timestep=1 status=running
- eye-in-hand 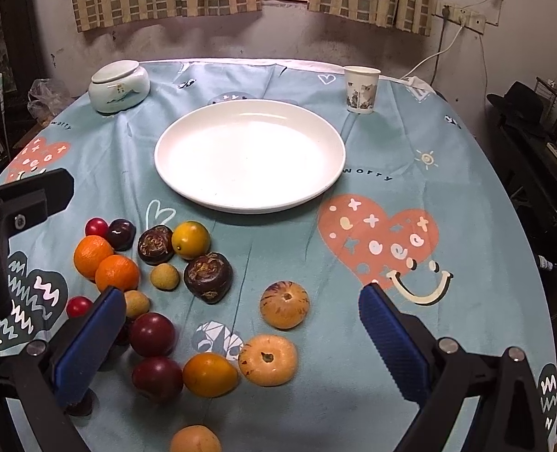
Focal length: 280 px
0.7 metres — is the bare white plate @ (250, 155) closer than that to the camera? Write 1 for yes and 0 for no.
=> 1
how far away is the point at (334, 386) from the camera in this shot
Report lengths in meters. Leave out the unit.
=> 0.208
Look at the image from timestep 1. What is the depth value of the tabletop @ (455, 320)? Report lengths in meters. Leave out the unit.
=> 0.241
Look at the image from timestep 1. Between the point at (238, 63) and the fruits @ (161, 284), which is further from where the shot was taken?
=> point at (238, 63)
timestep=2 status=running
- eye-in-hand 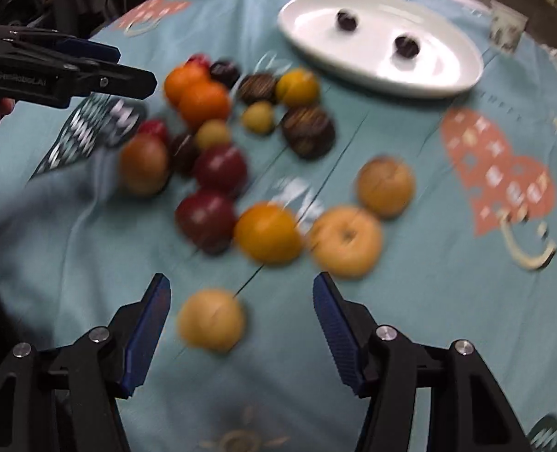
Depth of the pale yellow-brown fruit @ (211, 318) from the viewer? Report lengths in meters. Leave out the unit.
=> 0.138
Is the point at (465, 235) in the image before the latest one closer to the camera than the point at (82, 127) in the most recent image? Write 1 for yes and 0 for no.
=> 0
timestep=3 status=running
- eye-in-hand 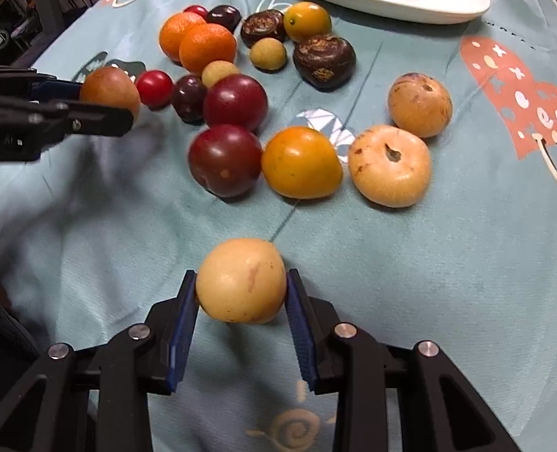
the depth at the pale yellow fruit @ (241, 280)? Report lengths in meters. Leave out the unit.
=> 0.097
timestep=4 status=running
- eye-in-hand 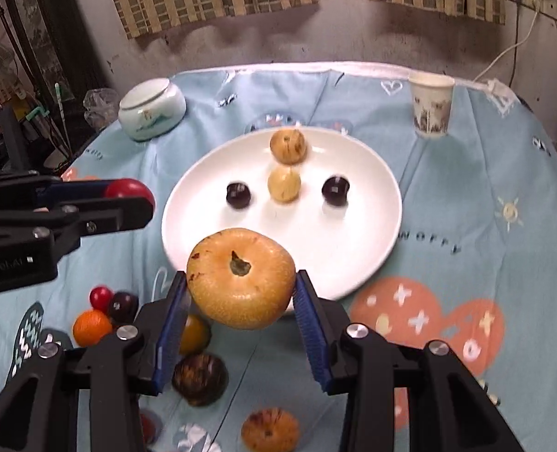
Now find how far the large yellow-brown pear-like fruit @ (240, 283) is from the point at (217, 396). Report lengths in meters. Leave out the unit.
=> 0.157
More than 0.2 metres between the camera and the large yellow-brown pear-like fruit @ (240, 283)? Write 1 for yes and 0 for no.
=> 0
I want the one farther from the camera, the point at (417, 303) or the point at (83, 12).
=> point at (83, 12)
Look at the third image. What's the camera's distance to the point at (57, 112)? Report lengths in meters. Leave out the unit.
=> 0.091
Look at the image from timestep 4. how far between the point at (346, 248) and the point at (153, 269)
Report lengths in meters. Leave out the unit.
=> 0.206
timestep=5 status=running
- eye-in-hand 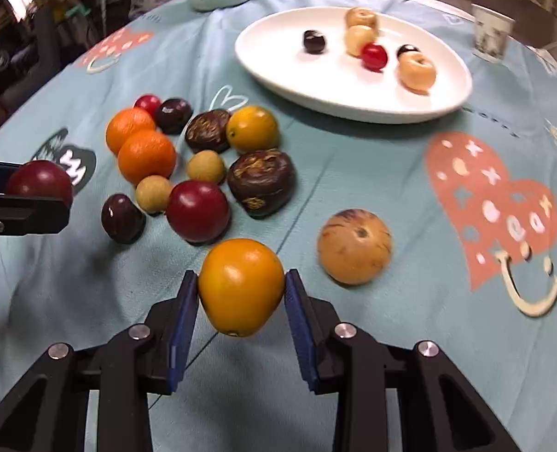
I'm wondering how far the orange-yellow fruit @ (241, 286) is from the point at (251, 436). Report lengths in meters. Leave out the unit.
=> 0.090
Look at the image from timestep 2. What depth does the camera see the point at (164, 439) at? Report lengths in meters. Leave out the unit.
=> 0.130
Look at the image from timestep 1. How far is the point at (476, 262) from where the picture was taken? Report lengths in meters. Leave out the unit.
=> 0.282
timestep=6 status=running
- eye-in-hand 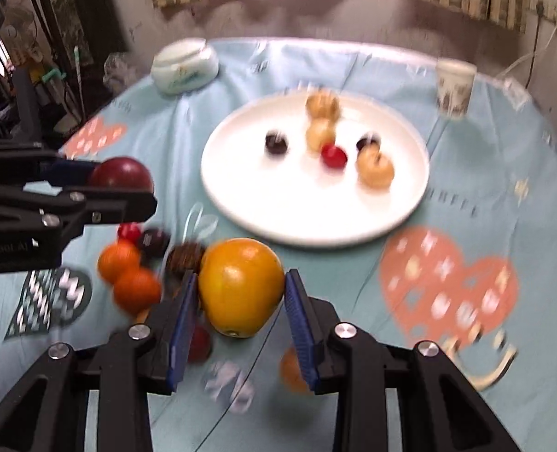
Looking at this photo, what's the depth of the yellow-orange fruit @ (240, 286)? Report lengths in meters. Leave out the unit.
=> 0.104
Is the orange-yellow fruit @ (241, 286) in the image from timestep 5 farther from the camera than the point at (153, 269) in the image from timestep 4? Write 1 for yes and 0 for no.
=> 0
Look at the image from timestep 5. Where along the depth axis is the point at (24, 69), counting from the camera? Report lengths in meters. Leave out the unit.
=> 1.906
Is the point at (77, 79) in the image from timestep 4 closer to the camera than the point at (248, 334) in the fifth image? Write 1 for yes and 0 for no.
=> 0
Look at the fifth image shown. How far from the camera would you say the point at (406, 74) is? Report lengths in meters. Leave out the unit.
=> 0.224
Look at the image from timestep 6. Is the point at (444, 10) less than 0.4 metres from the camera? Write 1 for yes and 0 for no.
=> 0
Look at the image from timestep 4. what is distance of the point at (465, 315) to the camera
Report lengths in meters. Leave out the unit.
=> 0.204
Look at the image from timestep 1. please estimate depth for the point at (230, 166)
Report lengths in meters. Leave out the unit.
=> 0.365
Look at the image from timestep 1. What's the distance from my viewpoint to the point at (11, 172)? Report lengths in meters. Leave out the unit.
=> 0.335
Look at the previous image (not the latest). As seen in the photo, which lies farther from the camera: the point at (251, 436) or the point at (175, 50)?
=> point at (175, 50)
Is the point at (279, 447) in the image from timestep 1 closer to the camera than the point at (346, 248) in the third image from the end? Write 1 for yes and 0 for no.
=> 1
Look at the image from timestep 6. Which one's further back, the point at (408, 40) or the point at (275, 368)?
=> point at (408, 40)
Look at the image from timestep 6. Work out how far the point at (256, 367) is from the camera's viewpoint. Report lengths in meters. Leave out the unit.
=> 0.203
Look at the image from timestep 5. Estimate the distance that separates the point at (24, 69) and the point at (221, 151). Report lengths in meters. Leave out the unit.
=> 3.788
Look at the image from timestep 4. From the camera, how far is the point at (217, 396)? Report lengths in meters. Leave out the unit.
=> 0.199
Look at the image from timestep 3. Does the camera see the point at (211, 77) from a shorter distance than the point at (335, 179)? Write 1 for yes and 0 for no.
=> 0
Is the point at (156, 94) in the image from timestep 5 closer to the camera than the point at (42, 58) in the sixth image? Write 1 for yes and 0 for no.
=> 1
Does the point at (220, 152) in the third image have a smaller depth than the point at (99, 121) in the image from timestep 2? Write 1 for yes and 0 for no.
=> 1
